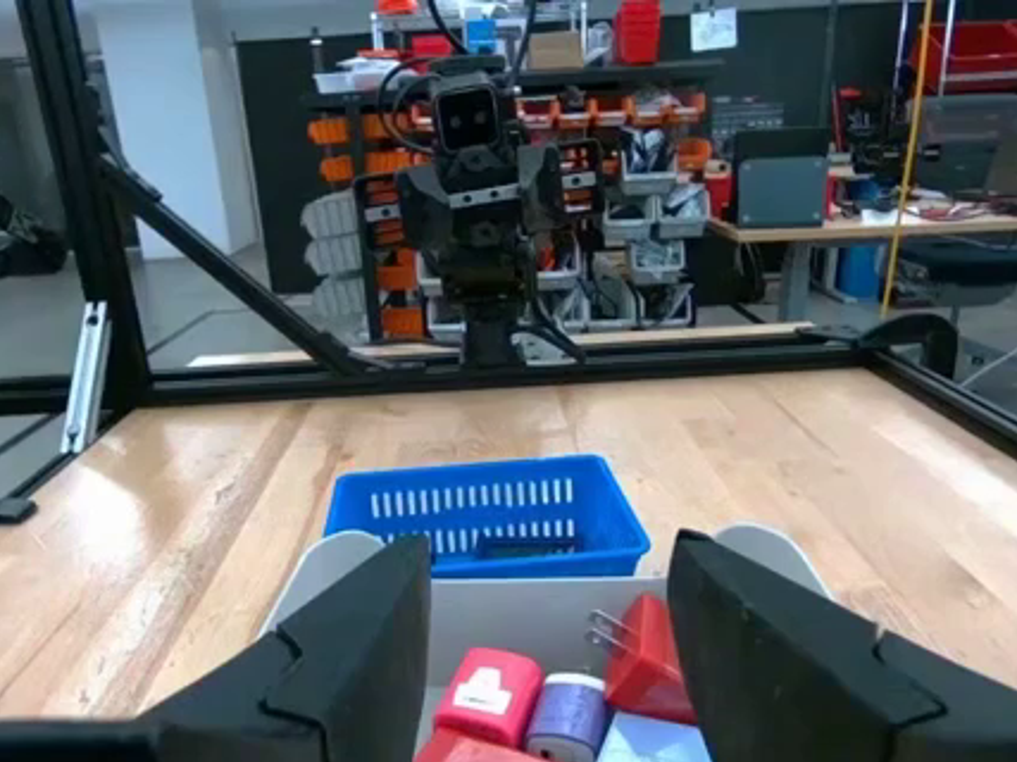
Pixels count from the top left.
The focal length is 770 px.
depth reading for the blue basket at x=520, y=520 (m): 0.44
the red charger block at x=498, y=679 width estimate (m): 0.03
